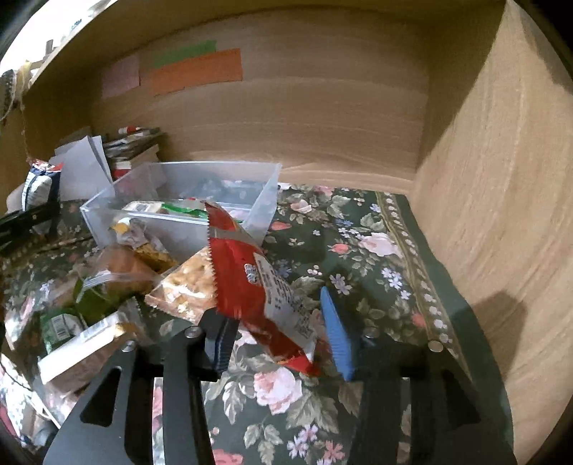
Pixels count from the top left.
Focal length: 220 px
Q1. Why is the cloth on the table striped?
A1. It isn't striped; it has a floral pattern.

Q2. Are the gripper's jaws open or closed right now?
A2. They look open.

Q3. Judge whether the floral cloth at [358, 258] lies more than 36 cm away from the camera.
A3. No

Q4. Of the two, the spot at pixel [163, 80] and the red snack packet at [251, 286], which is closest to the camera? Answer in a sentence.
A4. Between the spot at pixel [163, 80] and the red snack packet at [251, 286], the one closer to the camera is the red snack packet at [251, 286].

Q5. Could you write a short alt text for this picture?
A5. A robot gripper reaches over a table with a flowered cover, several packaged items and a clear plastic bin.

